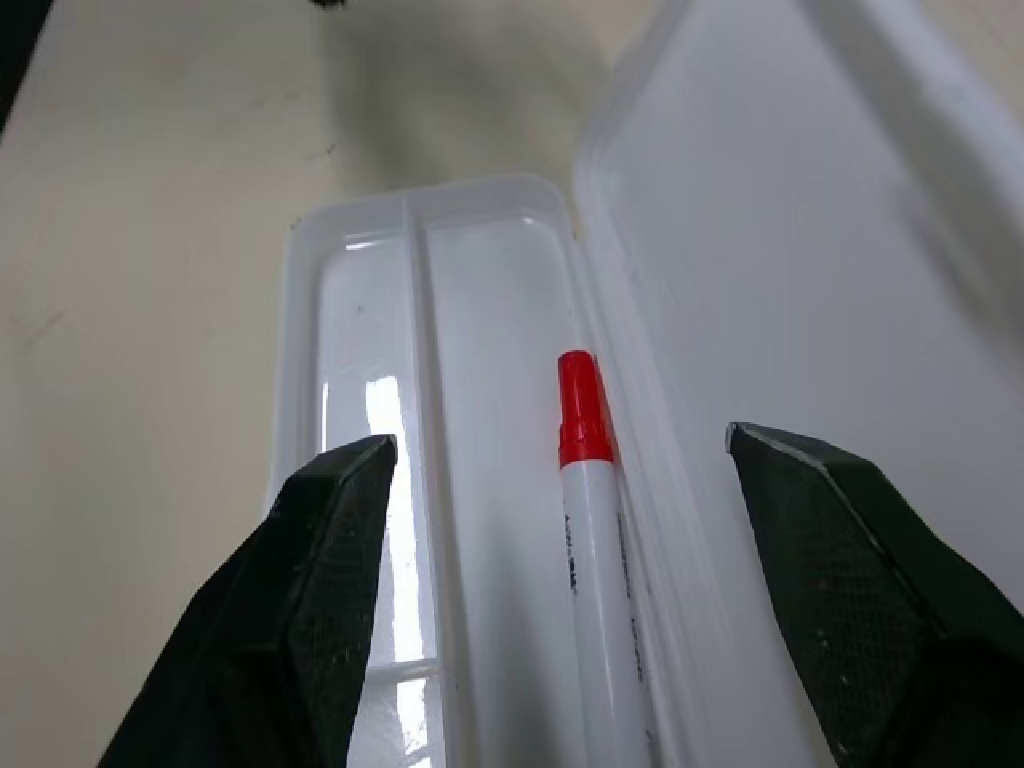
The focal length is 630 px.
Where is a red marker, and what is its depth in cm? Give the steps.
Position in the image: (596, 530)
Edge pixels: (568, 563), (624, 557)
Size in pixels = √((624 − 568)² + (563 − 557)²) = 56 px
Physical size ≈ 1.3 cm
Distance from the camera = focal length × physical size / size in pixels = 630 × 1.3 / 56 = 14.6 cm
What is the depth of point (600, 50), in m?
0.258
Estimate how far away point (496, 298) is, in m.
0.196
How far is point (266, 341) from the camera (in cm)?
20.0
